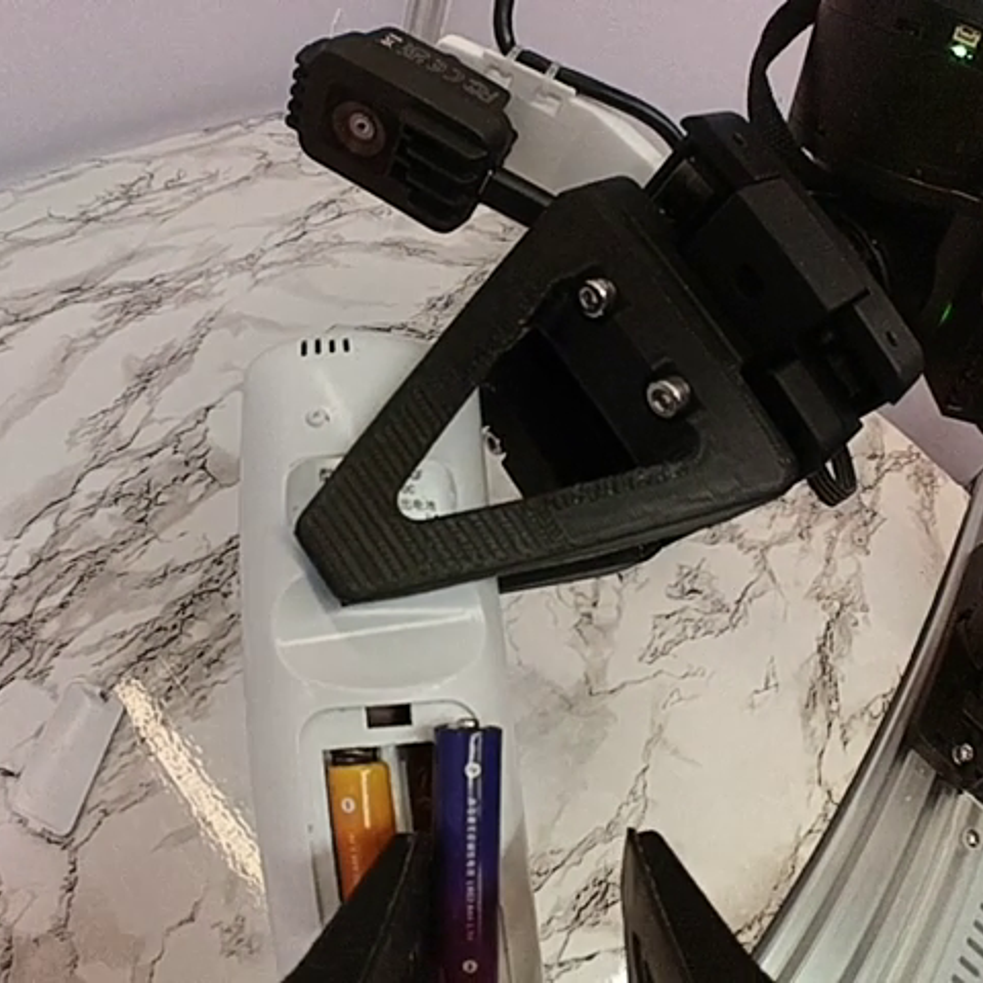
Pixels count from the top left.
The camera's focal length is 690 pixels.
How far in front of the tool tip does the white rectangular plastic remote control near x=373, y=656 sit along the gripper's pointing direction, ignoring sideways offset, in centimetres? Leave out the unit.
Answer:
2.1
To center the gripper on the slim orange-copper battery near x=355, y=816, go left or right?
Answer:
left
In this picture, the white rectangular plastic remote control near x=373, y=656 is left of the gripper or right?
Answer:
left
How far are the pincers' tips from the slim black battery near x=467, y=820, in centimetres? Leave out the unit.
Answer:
1.3
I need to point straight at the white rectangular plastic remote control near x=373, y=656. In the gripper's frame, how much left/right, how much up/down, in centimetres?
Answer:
2.3 to the left, then 2.4 up
